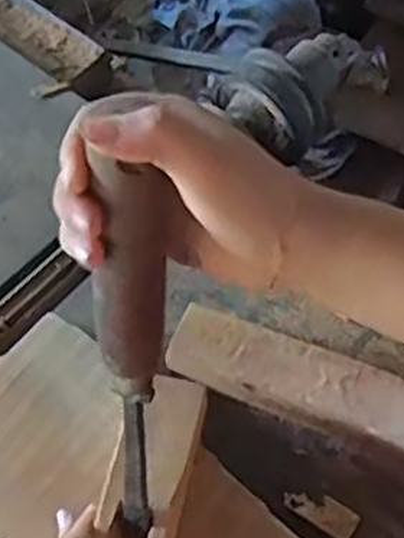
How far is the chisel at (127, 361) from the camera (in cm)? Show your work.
Edges: (130, 163), (142, 532)
True span ≈ 17.1 cm
Span in pixels = √((142 - 130)² + (532 - 163)²) = 369 px
Focal length ≈ 820 px
Depth = focal length · true span / span in pixels = 820 · 17.1 / 369 = 38.0 cm
